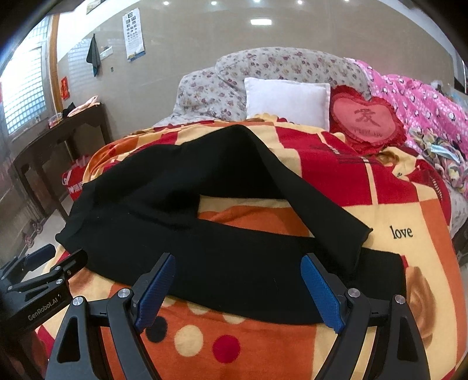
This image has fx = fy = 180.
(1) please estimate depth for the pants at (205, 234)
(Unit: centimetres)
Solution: 23.9 centimeters
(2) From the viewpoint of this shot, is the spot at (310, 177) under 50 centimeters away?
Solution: Yes
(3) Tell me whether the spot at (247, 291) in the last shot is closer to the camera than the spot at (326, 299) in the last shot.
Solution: No
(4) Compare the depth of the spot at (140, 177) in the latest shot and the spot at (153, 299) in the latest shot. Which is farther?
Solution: The spot at (140, 177) in the latest shot
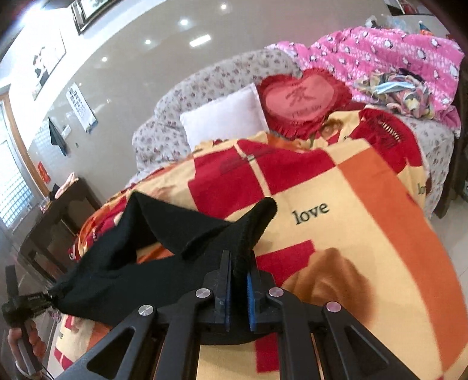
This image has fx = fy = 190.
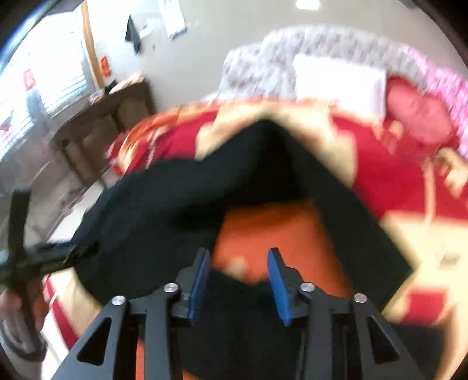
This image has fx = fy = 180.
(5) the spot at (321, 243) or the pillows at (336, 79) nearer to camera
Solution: The spot at (321, 243)
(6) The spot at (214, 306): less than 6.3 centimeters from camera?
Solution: No
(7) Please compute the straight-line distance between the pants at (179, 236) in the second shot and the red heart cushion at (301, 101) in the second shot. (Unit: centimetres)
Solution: 74.2 centimeters
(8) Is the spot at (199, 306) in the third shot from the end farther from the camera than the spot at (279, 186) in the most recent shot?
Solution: No
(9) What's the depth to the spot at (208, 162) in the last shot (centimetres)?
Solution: 24.0 centimeters
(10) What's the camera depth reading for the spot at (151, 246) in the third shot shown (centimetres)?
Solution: 21.4 centimeters
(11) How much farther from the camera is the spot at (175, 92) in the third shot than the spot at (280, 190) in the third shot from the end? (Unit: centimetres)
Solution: 106.9 centimeters
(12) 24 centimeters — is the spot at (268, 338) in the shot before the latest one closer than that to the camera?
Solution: Yes
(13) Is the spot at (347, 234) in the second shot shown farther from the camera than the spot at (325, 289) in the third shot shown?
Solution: Yes
